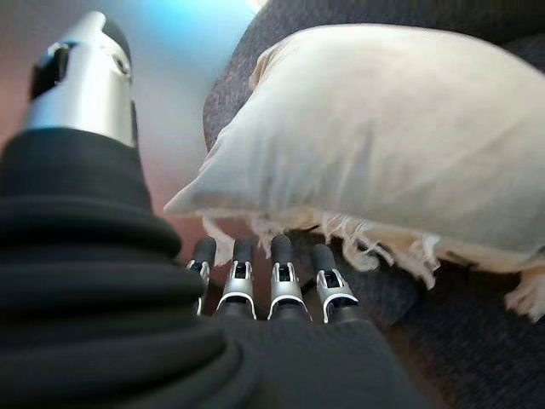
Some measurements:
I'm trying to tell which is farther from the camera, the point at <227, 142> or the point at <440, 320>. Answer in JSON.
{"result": "point at <440, 320>"}
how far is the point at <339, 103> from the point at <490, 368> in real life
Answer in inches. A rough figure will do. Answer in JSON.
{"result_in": 12}
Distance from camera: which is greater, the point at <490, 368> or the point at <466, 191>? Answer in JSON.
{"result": "point at <490, 368>"}
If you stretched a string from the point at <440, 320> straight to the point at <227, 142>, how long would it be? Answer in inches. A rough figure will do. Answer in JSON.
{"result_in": 13}
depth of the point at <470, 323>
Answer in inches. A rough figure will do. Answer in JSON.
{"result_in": 12}
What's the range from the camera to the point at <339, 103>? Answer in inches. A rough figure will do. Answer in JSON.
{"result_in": 9}
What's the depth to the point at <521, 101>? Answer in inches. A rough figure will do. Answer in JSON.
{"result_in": 9}
